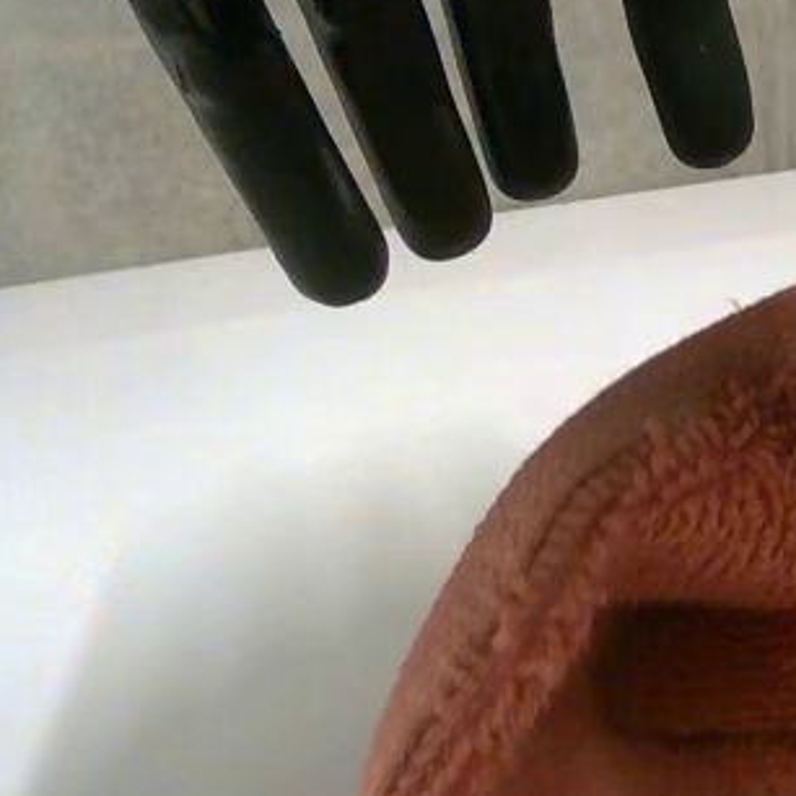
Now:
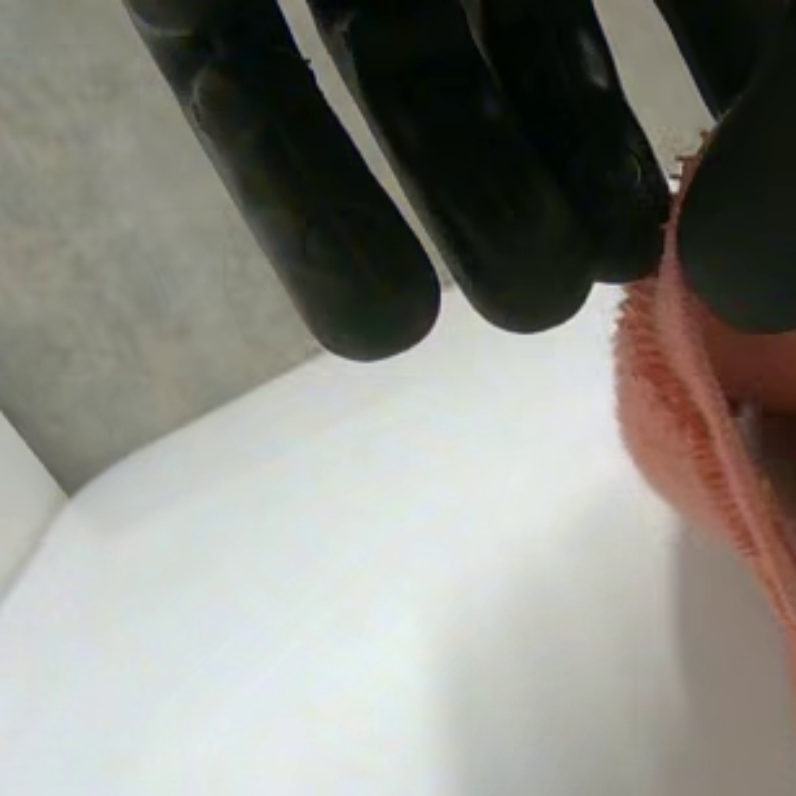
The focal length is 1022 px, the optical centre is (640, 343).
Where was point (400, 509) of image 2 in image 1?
[181, 444]
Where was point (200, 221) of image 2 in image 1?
[62, 66]
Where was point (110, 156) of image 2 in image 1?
out of view
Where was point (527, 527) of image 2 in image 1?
[338, 505]
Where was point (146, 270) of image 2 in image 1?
out of view
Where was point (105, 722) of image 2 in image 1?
out of view
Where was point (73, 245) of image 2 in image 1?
out of view
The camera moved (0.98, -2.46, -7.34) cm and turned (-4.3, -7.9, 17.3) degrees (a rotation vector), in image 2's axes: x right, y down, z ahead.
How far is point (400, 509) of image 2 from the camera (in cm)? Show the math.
In image 1: (181, 444)
Lens distortion: small
Without the rotation = (181, 444) rotated by (4.3, 7.9, -17.3) degrees = (379, 469)
Disparity in y = 469 - 509 = -40 px
Pixels from centre = 469 - 343 = 126 px
Depth = (focal length · move down - pixels from centre · move ahead) / disparity = (1022 · (-2.46) - 126 · (-7.34)) / (-40) = (-2514.12 - (-924.84)) / (-40) = -1589.28 / (-40) = 39.7 cm
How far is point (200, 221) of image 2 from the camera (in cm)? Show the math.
In image 1: (62, 66)
Lens distortion: small
Without the rotation = (62, 66) rotated by (4.3, 7.9, -17.3) degrees = (164, 161)
Disparity in y = 161 - 221 = -60 px
Pixels from centre = 161 - 343 = -182 px
Depth = (focal length · move down - pixels from centre · move ahead) / disparity = (1022 · (-2.46) - (-182) · (-7.34)) / (-60) = (-2514.12 - 1335.88) / (-60) = -3850 / (-60) = 64.2 cm
